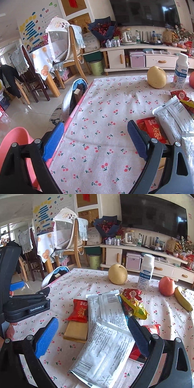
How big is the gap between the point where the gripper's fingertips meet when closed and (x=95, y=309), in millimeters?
99

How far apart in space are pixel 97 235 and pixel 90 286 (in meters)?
1.344

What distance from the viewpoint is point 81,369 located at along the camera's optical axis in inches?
4.51

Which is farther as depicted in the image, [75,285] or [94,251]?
[94,251]

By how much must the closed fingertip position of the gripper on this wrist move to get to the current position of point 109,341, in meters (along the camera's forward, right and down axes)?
(0.030, 0.027, 0.059)

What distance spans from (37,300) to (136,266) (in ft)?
4.459

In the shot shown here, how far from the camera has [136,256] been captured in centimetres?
115.7

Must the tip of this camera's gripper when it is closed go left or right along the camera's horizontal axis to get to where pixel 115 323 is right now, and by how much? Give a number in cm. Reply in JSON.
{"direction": "right", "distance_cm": 4.6}

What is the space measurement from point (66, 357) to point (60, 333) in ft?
0.218

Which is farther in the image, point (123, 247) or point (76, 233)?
point (123, 247)

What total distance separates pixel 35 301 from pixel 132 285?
0.349m

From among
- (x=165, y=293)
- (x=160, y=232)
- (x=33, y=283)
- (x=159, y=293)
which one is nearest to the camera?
(x=165, y=293)

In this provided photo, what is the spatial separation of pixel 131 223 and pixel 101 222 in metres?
0.479

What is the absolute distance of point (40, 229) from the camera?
1.724m

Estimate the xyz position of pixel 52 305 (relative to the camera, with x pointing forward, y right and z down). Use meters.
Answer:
(0.288, -0.154, 0.049)

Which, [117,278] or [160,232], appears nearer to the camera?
[117,278]

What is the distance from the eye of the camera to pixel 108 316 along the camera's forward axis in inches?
8.09

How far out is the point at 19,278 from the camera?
169.4 cm

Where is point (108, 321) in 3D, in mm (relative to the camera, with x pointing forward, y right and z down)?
(198, 26, 67)

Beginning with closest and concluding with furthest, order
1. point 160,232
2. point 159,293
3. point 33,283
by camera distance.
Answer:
1. point 159,293
2. point 160,232
3. point 33,283

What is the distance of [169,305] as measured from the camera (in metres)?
0.252

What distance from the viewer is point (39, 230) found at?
175.2cm

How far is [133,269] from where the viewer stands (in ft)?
4.221

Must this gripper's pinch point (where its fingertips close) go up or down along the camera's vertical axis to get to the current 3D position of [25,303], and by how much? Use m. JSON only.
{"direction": "up", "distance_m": 0.022}

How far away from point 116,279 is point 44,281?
36.5 cm

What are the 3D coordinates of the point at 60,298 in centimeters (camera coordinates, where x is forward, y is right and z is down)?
(31.6, -13.2, 2.8)

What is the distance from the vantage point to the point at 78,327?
0.693 feet
